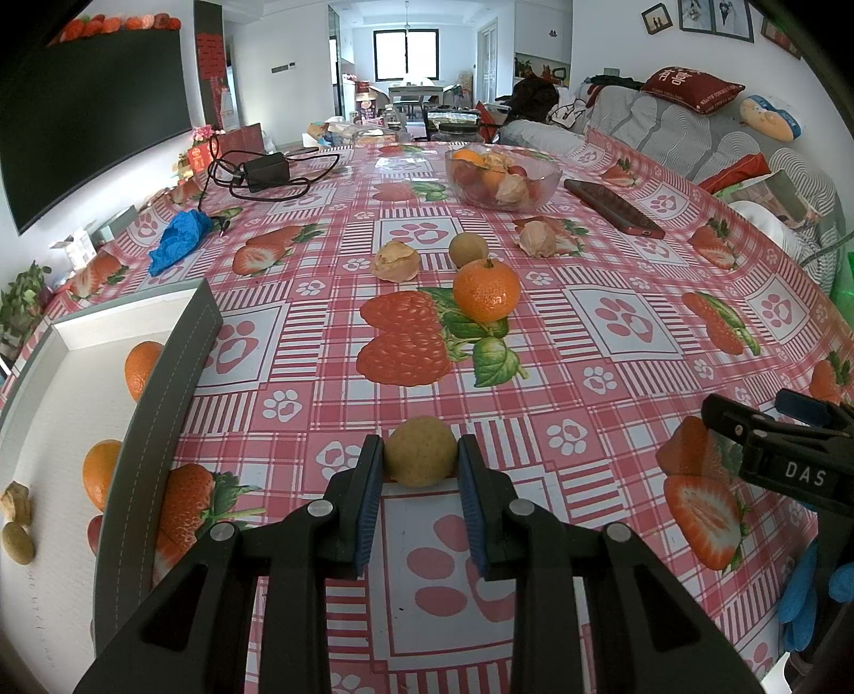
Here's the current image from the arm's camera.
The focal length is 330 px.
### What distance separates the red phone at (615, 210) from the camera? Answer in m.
0.307 m.

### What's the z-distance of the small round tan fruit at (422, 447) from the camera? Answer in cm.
10.7 cm.

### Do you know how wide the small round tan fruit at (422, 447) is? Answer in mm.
25 mm.

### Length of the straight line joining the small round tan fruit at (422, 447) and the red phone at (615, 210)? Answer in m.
0.371 m.

